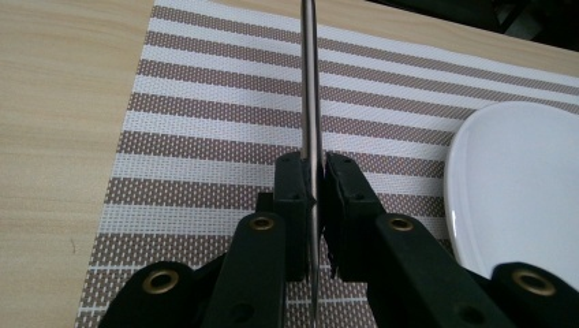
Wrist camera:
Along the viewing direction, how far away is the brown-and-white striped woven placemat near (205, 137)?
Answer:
Roughly 0.137 m.
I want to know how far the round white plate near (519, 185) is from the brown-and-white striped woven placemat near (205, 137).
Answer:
Roughly 0.173 m.
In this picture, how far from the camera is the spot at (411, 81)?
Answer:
Roughly 0.200 m.
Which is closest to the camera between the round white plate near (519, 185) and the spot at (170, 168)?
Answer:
The spot at (170, 168).
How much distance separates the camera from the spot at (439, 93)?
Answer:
Roughly 0.200 m.
